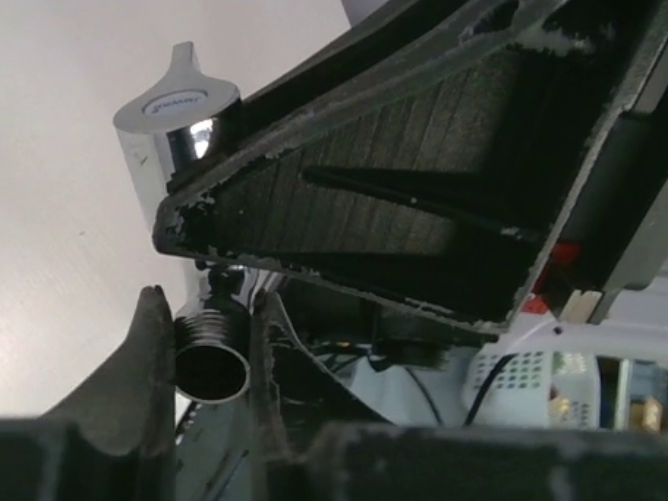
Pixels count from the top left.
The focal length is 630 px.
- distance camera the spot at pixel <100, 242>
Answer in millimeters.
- 344 mm
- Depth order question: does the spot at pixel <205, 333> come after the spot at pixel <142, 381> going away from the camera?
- Yes
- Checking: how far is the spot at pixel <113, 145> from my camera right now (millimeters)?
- 353 mm
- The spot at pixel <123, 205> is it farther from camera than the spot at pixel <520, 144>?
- Yes
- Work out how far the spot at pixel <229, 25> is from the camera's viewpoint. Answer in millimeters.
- 451 mm
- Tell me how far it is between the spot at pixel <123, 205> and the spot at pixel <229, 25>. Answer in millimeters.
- 173 mm
